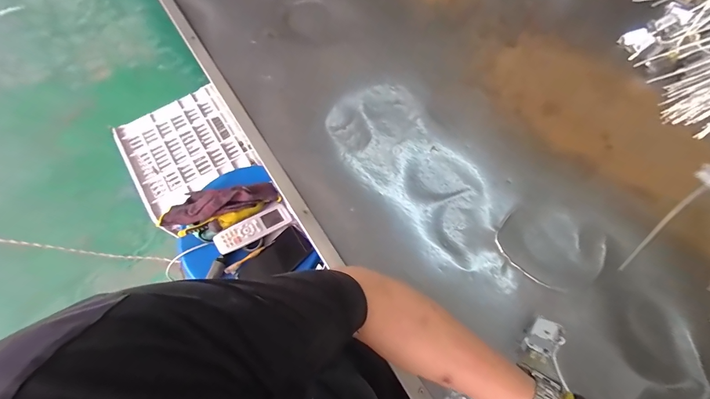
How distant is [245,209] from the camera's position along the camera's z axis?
725 millimetres

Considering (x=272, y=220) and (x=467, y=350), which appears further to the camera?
(x=272, y=220)

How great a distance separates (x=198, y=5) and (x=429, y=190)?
0.720 meters

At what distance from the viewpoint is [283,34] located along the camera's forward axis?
0.734 metres

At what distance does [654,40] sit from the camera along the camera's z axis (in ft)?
2.139

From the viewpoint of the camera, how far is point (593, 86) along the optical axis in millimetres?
658

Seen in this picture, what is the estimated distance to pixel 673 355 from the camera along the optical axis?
477 millimetres

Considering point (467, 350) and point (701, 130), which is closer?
point (467, 350)

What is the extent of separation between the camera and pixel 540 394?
0.899 feet

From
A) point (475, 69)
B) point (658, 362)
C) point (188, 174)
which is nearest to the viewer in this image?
point (658, 362)

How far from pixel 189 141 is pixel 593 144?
97.1 centimetres

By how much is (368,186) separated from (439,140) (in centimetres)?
16.9

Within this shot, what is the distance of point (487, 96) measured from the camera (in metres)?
0.657

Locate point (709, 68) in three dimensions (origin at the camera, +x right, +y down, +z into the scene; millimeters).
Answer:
(651, -241, 607)

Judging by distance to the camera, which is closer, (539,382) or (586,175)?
(539,382)

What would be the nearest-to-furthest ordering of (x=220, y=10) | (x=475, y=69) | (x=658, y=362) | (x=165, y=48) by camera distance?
(x=658, y=362) → (x=475, y=69) → (x=220, y=10) → (x=165, y=48)

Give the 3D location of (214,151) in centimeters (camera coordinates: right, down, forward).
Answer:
(-38.8, -13.4, 91.3)

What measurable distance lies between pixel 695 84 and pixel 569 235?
38.9cm

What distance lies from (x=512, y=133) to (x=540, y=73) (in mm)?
154

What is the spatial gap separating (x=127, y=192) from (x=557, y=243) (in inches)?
63.54

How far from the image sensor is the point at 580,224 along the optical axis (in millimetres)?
563

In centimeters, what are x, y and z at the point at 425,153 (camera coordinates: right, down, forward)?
(13.2, -8.5, 61.8)

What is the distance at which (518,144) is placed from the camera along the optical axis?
0.616m
